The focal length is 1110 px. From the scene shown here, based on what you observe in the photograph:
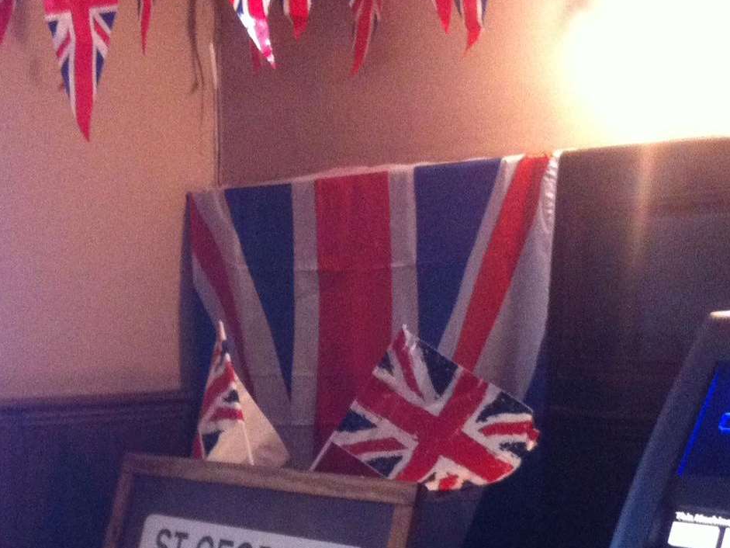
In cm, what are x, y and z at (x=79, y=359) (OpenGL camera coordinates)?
(-71, -21, -272)

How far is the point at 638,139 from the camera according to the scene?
2.21 meters

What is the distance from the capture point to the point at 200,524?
205 centimetres

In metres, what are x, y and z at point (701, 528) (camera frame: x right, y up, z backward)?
(0.28, -0.21, -0.93)

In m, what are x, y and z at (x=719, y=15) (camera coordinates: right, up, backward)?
(0.66, 0.48, -2.09)

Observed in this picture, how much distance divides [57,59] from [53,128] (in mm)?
173

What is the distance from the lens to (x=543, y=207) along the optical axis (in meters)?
2.15

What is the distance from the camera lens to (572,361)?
80.7 inches

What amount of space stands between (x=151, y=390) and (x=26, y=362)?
0.31m

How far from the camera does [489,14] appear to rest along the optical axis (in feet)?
7.97

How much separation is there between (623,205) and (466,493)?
67cm

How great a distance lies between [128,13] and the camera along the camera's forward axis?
9.24 ft

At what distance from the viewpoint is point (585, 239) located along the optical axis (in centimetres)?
206

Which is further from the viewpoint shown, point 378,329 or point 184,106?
point 184,106

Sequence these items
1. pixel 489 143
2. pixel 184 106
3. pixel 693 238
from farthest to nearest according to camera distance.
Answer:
pixel 184 106 > pixel 489 143 > pixel 693 238

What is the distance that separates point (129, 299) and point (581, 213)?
4.16 ft

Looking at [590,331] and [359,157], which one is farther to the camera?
[359,157]

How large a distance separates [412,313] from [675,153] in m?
0.69

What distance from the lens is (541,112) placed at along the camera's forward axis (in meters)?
2.36

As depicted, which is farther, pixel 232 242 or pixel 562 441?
pixel 232 242

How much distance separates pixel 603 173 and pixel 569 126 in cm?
30

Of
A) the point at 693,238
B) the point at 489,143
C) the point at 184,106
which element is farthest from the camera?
the point at 184,106

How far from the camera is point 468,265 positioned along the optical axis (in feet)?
7.53
